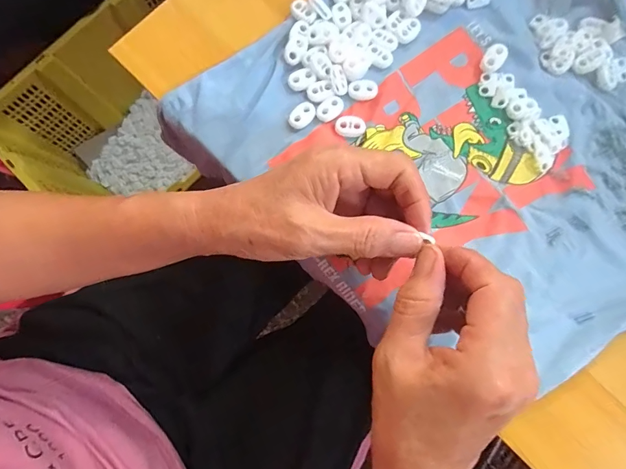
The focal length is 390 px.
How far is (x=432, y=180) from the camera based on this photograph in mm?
289

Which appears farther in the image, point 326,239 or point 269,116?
point 269,116

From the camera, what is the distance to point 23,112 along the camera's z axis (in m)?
0.675

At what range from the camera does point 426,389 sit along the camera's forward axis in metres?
0.184

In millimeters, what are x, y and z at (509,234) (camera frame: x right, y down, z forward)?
(141, 0, 280)

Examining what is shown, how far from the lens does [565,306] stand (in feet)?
0.880

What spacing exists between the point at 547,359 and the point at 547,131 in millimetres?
164

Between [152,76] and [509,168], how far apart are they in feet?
1.019

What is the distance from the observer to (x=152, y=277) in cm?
39.9

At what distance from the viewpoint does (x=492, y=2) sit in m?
0.308

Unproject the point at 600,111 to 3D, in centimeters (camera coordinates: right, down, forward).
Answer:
(21.5, -9.2, 29.0)

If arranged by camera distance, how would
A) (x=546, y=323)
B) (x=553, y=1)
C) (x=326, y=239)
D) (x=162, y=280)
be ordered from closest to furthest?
1. (x=326, y=239)
2. (x=546, y=323)
3. (x=553, y=1)
4. (x=162, y=280)

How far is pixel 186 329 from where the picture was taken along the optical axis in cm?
40.4

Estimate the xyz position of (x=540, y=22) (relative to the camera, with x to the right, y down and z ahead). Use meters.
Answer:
(0.177, -0.165, 0.302)

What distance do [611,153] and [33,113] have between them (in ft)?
2.753

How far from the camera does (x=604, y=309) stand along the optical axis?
263mm

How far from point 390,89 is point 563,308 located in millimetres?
202

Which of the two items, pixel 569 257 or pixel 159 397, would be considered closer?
pixel 569 257

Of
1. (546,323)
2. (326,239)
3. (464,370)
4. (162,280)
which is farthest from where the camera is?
(162,280)

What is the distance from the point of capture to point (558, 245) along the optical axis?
27.7 cm

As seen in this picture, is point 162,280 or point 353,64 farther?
point 162,280

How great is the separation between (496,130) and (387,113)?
0.083 m
